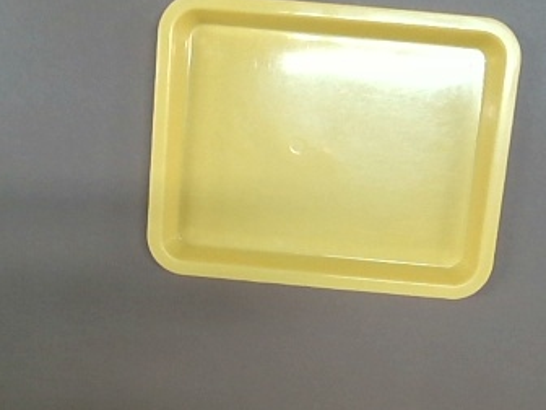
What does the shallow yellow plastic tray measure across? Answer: approximately 33.1 centimetres
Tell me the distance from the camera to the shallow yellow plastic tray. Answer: approximately 61.3 centimetres
